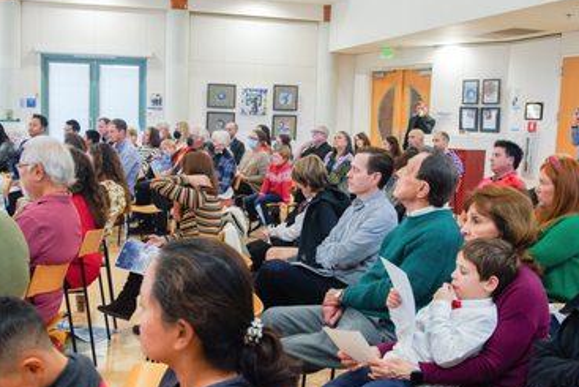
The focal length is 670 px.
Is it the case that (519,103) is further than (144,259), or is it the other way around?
(519,103)

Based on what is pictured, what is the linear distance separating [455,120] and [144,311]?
10.8 metres

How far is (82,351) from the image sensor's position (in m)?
4.34

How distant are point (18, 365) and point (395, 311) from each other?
155 cm

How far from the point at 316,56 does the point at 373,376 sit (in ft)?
40.7

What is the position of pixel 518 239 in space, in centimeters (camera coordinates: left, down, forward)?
(-87, 18, 259)

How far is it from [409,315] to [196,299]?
1.39 m

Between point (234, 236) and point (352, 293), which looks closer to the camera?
point (352, 293)

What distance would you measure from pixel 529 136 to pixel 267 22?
623cm

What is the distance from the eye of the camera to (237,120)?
1400cm

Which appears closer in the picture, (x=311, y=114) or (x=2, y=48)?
(x=2, y=48)

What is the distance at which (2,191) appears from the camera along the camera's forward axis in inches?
226

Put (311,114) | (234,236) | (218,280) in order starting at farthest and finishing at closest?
(311,114) → (234,236) → (218,280)

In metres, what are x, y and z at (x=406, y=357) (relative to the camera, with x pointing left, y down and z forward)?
(-0.43, 0.60, 2.45)

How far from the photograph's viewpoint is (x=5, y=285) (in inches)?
99.3

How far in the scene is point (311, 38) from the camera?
14275 mm

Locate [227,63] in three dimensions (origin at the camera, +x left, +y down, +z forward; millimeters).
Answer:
(1260, -2629, 13746)

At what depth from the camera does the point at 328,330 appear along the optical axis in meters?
2.60

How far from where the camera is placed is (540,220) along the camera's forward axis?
11.5ft

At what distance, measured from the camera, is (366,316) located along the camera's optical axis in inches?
120

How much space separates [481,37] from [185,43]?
568 cm

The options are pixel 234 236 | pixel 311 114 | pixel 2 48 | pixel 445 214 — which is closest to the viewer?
pixel 445 214

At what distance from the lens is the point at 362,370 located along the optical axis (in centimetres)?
262
